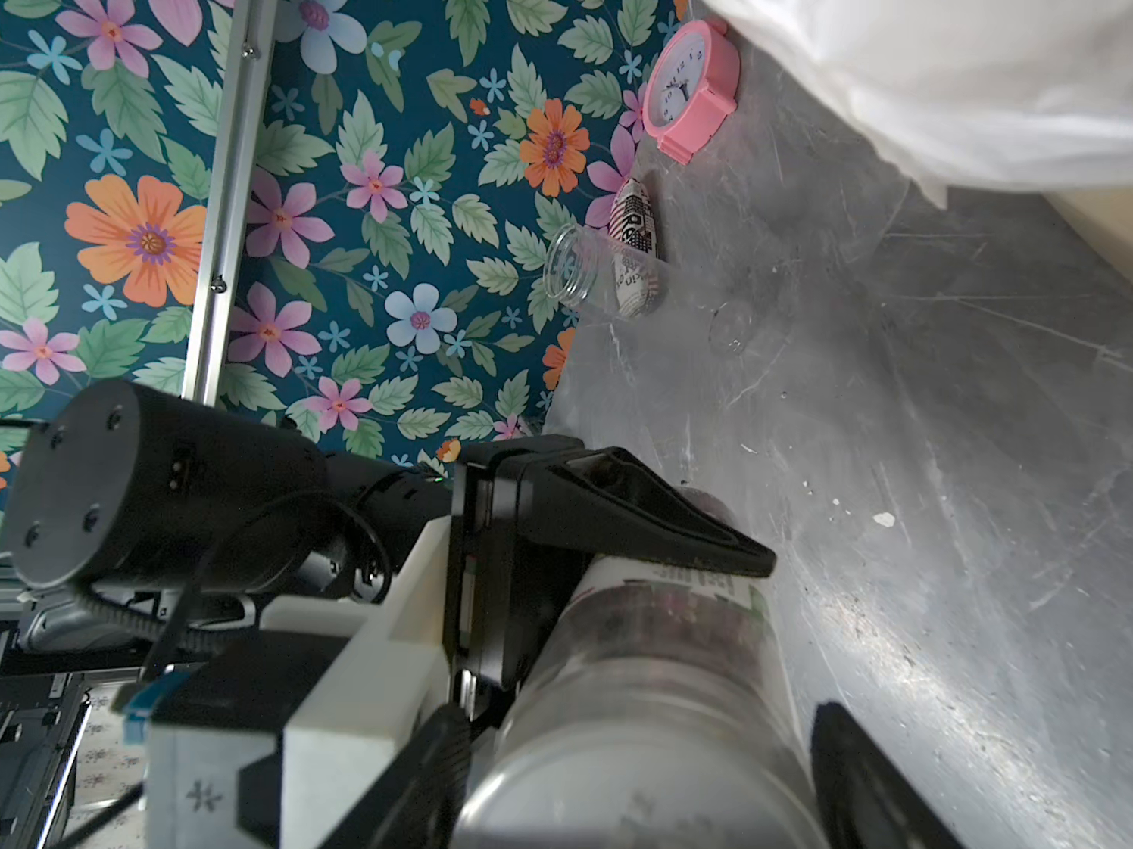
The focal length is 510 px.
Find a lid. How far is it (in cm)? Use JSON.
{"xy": [564, 843], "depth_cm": 7.6}
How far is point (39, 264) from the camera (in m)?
0.483
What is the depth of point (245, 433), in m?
0.181
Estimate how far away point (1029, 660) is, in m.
0.264
